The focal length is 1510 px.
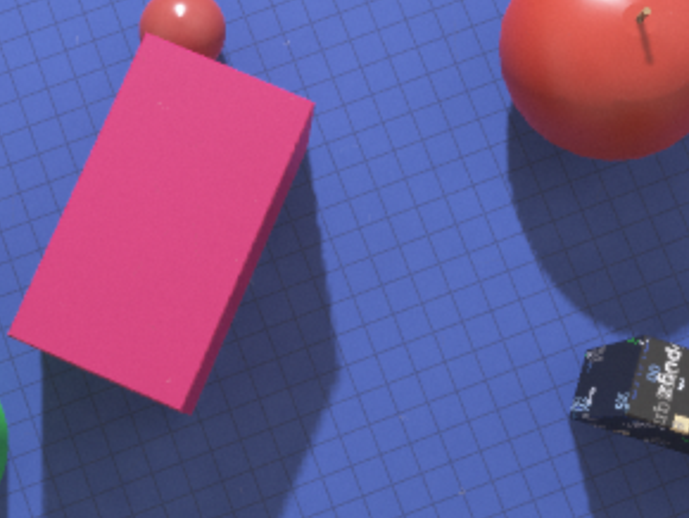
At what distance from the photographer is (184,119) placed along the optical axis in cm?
48.5

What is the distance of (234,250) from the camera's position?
48.1 centimetres

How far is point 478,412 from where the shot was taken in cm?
55.4

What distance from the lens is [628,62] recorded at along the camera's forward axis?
0.498 metres

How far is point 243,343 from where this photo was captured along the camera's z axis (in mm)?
552

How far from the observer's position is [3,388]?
1.790ft

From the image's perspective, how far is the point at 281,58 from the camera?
0.565m

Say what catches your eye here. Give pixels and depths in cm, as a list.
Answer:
- block (167,224): 48.0 cm

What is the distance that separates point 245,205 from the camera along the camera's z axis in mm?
483
